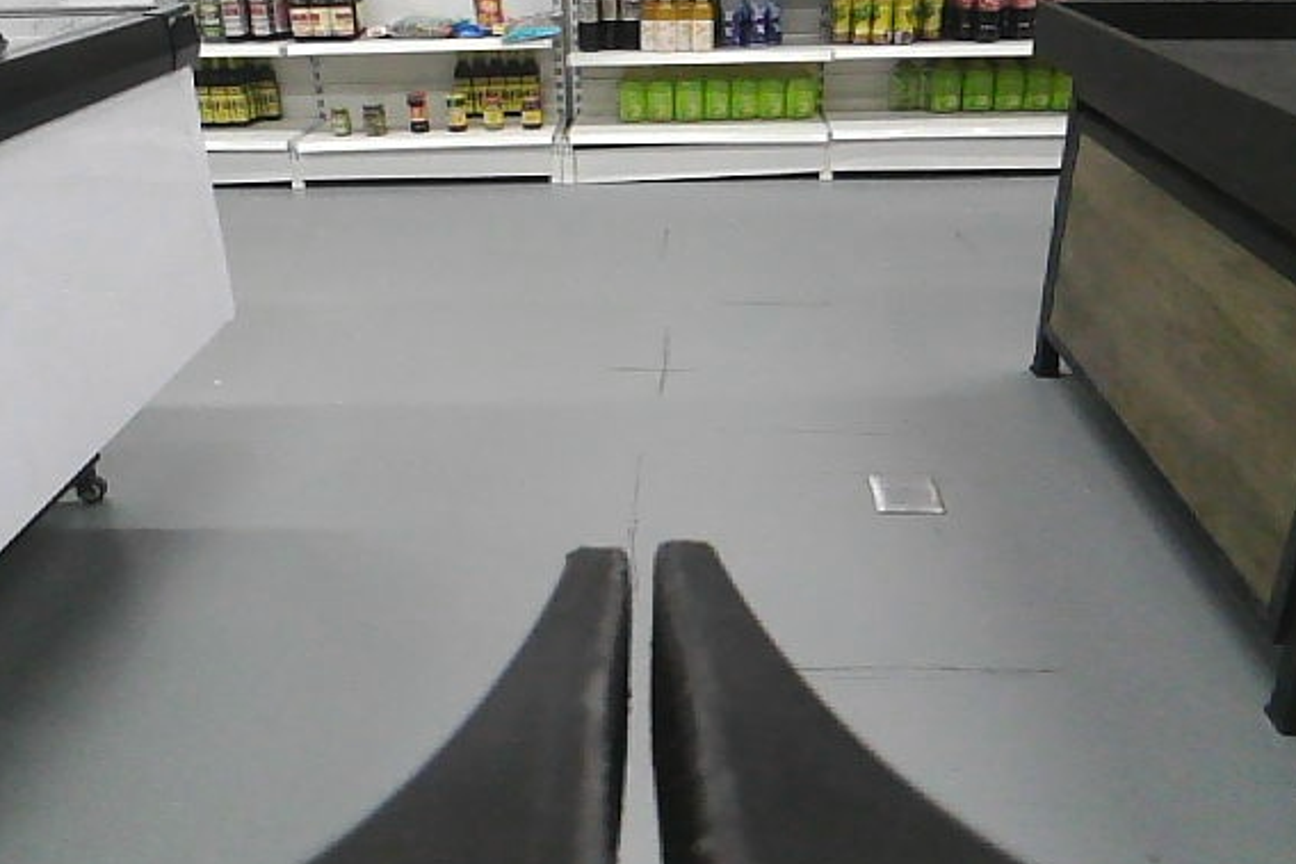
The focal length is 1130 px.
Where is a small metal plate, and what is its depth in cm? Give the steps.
Location: (909, 493)
Edge pixels: (872, 494), (938, 494)
Apparent size = 938 - 872 = 66 px
True size: about 11.3 cm
Distance = focal length * true size / apparent size = 1130 * 11.3 / 66 = 193.5 cm
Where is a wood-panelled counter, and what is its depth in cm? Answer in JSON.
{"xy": [1183, 336], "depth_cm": 167.6}
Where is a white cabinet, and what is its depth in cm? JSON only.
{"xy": [39, 336], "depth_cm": 136.6}
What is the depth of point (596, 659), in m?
0.091
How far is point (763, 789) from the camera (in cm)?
7.3
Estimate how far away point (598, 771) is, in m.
0.076
